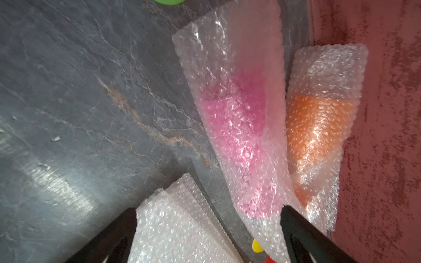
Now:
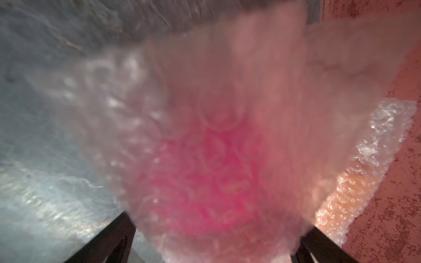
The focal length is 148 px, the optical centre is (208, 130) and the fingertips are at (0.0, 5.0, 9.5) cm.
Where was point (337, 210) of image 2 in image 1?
[328, 128]
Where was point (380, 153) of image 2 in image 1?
[349, 81]
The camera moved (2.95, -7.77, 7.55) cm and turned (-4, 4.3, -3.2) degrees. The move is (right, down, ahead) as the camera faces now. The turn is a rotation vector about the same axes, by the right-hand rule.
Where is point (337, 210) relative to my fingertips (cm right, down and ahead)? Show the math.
Same point in image 1: (328, 128)
Lens distortion: small
Corrected for the turn = (328, 128) rotated by (4, -4.3, 3.2) degrees = (311, 124)
Disparity in y = 124 - 210 = -86 px
Pixels from centre = 124 - 130 = -6 px
Depth = (focal length · move down - pixels from centre · move ahead) / disparity = (148 · (-7.77) - (-6) · 7.55) / (-86) = (-1149.96 - (-45.3)) / (-86) = -1104.66 / (-86) = 12.8 cm
Right of the camera ≈ 11.2 cm
Down from the camera ≈ 6.5 cm
Offset = (right, down, depth) - fingertips = (11.2, 6.5, 12.8) - (0.0, 5.0, 9.5) = (11.2, 1.5, 3.3) cm
Between the fingers? no
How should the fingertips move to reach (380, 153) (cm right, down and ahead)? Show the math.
Same point in image 1: (349, 81)
Lens distortion: small
Corrected for the turn = (349, 81) rotated by (4, -4.3, 3.2) degrees = (335, 80)
Disparity in y = 80 - 153 = -73 px
Pixels from centre = 80 - 130 = -50 px
Depth = (focal length · move down - pixels from centre · move ahead) / disparity = (148 · (-7.77) - (-50) · 7.55) / (-73) = (-1149.96 - (-377.5)) / (-73) = -772.46 / (-73) = 10.6 cm
Right of the camera = (x - centre x) · depth / focal length = (380 - 208) · 10.6 / 148 = 12.3 cm
Down from the camera = (y - centre y) · depth / focal length = (153 - 130) · 10.6 / 148 = 1.6 cm
Offset = (right, down, depth) - fingertips = (12.3, 1.6, 10.6) - (0.0, 5.0, 9.5) = (12.3, -3.4, 1.1) cm
Between the fingers? no
